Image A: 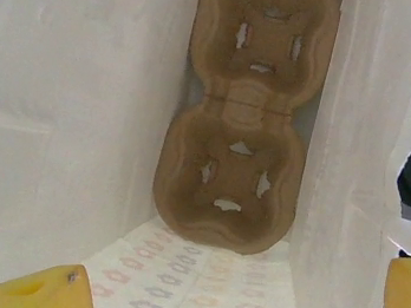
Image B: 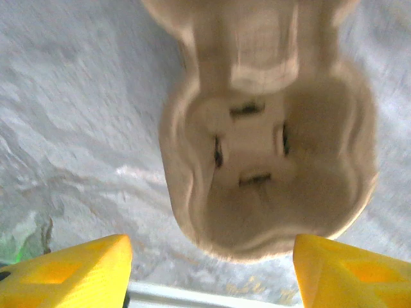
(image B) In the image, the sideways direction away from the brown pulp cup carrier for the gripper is left.
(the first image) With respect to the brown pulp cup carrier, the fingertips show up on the left side of the frame.
